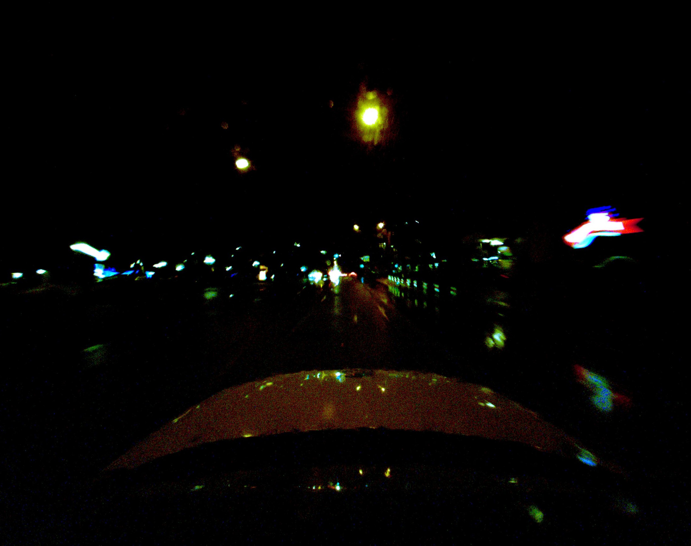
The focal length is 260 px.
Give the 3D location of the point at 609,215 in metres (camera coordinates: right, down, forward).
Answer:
(8.56, -1.84, 8.53)

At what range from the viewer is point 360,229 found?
57.2 meters

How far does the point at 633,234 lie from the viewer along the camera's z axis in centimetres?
796

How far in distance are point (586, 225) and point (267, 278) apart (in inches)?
1771

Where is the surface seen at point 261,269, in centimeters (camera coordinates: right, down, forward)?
(-1618, -34, 4709)

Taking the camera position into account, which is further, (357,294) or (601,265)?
(357,294)

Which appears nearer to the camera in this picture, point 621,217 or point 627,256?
point 627,256

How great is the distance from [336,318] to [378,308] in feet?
7.54

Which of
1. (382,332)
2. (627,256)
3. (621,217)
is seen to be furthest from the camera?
(621,217)

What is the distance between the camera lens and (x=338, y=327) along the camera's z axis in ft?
21.3

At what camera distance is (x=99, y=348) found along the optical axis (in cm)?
556

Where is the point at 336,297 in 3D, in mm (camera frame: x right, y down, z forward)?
(-702, 1305, 13099)

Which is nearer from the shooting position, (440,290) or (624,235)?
(624,235)

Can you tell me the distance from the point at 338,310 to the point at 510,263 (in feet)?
38.5

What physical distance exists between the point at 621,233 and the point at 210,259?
111 feet

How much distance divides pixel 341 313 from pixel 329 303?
2.96 meters

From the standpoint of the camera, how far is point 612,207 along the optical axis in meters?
8.53

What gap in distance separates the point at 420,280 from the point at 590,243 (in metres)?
7.36

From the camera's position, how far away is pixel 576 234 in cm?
1006

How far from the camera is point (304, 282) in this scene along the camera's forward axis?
6669 cm

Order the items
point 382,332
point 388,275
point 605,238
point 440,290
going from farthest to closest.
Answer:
1. point 388,275
2. point 440,290
3. point 605,238
4. point 382,332

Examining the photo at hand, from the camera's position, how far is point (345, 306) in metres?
10.1

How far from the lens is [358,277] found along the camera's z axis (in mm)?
57942
